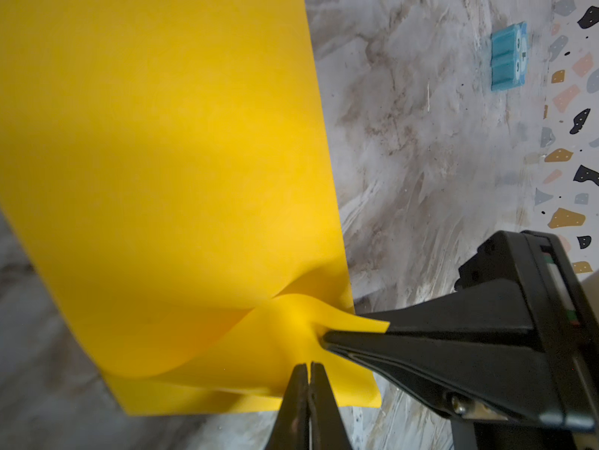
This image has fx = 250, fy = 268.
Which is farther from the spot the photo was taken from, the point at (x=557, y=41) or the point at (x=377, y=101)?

the point at (x=557, y=41)

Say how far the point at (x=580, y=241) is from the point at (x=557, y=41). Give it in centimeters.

37.2 centimetres

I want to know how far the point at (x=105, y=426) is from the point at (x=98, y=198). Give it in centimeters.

5.8 centimetres

